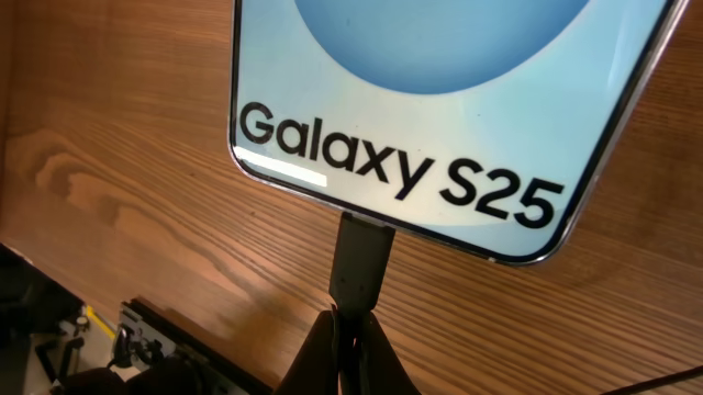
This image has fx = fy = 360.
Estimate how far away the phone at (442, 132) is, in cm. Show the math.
Real size ≈ 6.8 cm
Opposite edges: (229, 132), (620, 132)
Size in pixels = 620 - 229 = 391 px
Depth = focal length * real size / size in pixels = 360 * 6.8 / 391 = 6.3 cm
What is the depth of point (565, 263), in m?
0.27
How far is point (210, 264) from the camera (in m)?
0.43
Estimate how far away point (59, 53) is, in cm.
54.8
